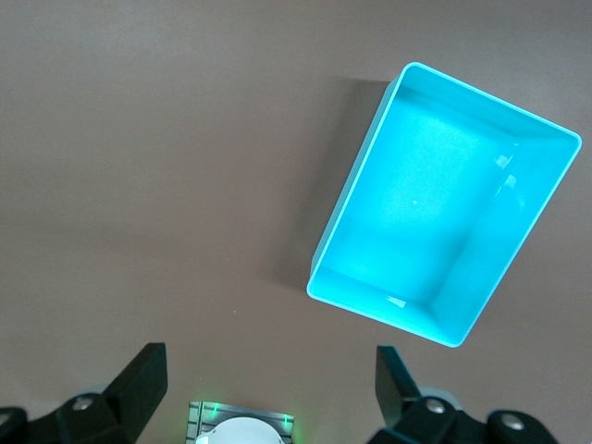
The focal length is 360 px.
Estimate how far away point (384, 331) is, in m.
0.616
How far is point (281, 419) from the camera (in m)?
0.669
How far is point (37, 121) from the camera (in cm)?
52.2
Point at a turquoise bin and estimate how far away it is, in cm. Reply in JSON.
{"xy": [457, 171], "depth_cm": 53.7}
